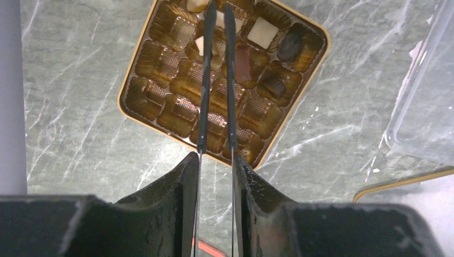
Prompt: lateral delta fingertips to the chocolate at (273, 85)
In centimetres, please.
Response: 5.8 centimetres right

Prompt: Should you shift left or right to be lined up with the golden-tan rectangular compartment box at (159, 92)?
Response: left

